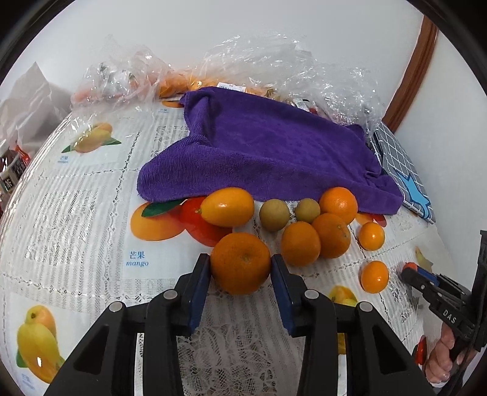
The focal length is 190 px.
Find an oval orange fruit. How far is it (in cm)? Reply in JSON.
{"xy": [240, 257], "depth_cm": 10.5}
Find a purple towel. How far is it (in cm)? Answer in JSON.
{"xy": [268, 147], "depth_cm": 23.8}
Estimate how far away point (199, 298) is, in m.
0.081
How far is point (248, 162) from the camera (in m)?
0.157
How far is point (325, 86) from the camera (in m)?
0.348
